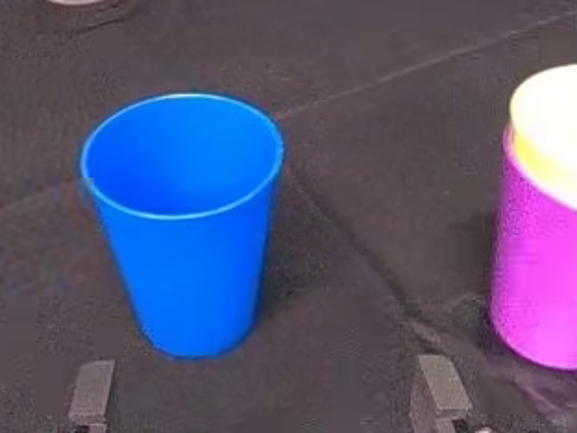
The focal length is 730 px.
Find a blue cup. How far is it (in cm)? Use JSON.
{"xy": [182, 167], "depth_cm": 27.3}
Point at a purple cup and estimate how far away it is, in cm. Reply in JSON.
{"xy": [576, 276], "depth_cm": 22.2}
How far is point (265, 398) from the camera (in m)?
0.257
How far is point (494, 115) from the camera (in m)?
0.377
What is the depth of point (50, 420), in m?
0.253
